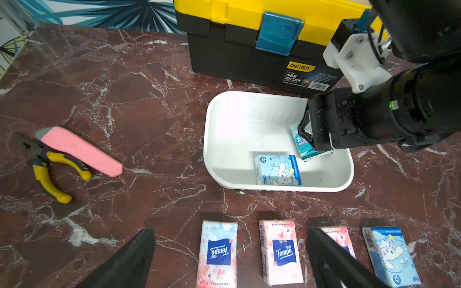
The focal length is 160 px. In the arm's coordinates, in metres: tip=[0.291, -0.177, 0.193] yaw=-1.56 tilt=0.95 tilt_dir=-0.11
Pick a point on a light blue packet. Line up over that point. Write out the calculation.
Light blue packet: at (278, 170)
Spot straight below the gripper: (212, 232)
Offset right in the image ≈ 0.109 m
Offset up in the image ≈ 0.089 m
Image right, in the arm's axes = (cos(yaw), sin(yaw)) = (cos(-1.56), sin(-1.56)) = (0.011, -1.000)
Image up, in the arm's axes = (-sin(yaw), cos(yaw)) = (1.000, 0.011)
Move = offset right × image right + offset up × image up = 0.109 × (0.011, -1.000) + 0.089 × (1.000, 0.011) = (0.090, -0.108) m
New position = tip + move = (0.291, -0.177) + (0.090, -0.108) = (0.381, -0.285) m
Distance to move = √(0.090² + (-0.108)²) = 0.141 m
Lined up already (within 0.02 m)? 0.141 ≥ 0.02, so no
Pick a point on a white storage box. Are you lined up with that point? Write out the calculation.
White storage box: at (232, 125)
Spot straight below the gripper: (212, 232)
Offset right in the image ≈ 0.034 m
Offset up in the image ≈ 0.188 m
Image right, in the arm's axes = (cos(yaw), sin(yaw)) = (cos(-1.56), sin(-1.56)) = (0.011, -1.000)
Image up, in the arm's axes = (-sin(yaw), cos(yaw)) = (1.000, 0.011)
Move = offset right × image right + offset up × image up = 0.034 × (0.011, -1.000) + 0.188 × (1.000, 0.011) = (0.188, -0.032) m
New position = tip + move = (0.291, -0.177) + (0.188, -0.032) = (0.479, -0.209) m
Distance to move = √(0.188² + (-0.032)²) = 0.191 m
Lined up (within 0.02 m)? 0.191 ≥ 0.02, so no
